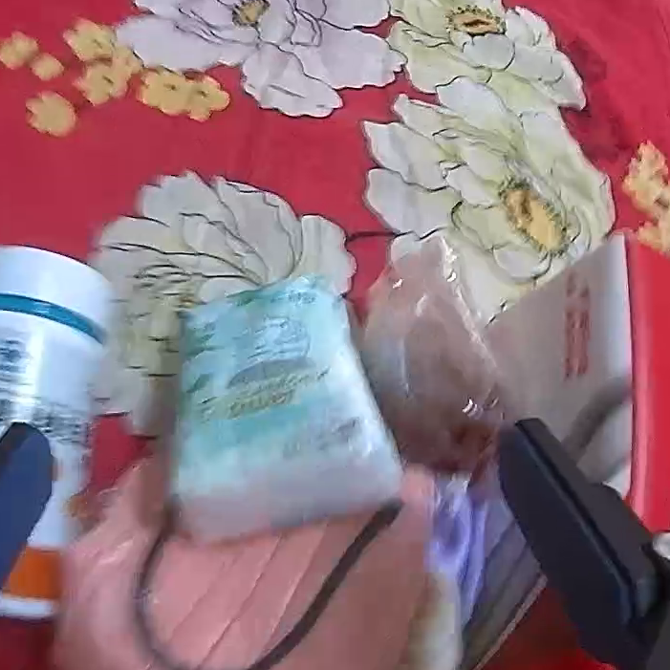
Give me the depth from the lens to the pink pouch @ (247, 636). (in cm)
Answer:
11.6 cm.
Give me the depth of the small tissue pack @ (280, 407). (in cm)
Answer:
14.2 cm.
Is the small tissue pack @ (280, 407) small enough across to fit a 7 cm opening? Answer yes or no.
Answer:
Yes.
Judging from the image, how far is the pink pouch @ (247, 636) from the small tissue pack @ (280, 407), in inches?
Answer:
2.3 in.
